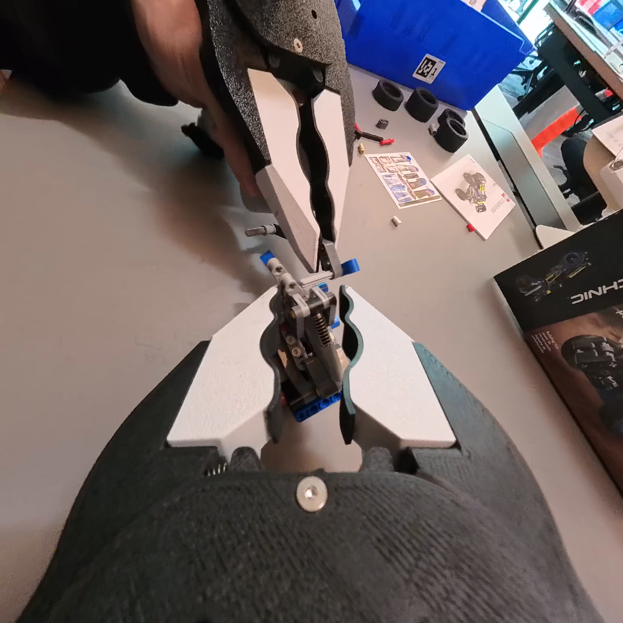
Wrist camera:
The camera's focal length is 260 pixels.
In the real scene, the surface at (289,19) and the surface at (271,0) are separated by eleven millimetres, point to point.
In the comparison between the surface at (271,0) and the surface at (489,408), the closer to the camera is the surface at (271,0).
As the crow flies, the surface at (594,391) to the surface at (395,95) is four hundred twenty-nine millimetres.
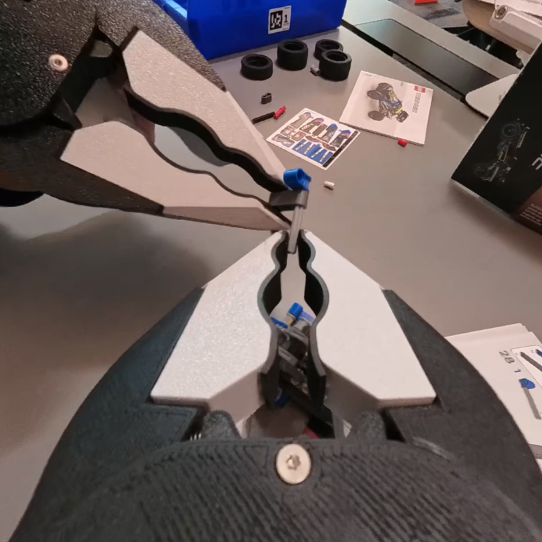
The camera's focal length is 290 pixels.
In the real scene, the surface at (234,124) and the surface at (404,65) are separated by four hundred forty-seven millimetres, point to point.
In the comparison between the surface at (160,393) and the surface at (234,124), the closer to the camera is the surface at (160,393).
As the crow flies, the surface at (149,141) to the surface at (500,438) is one hundred fifty-one millimetres.
